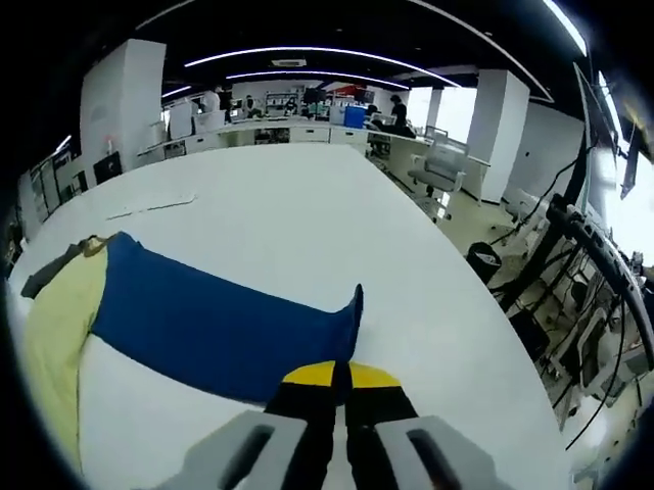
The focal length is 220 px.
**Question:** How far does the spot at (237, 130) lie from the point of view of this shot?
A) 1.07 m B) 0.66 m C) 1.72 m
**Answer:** C

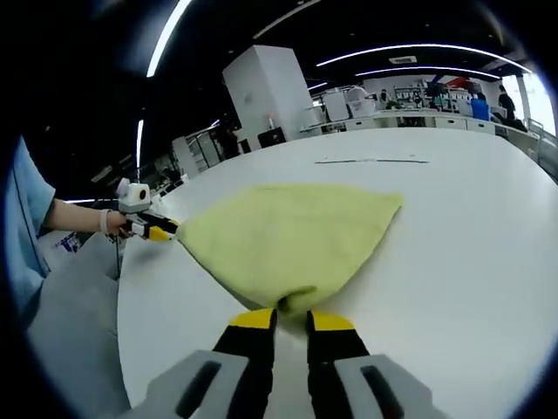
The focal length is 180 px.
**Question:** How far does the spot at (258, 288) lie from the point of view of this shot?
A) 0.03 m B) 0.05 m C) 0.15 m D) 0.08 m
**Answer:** C

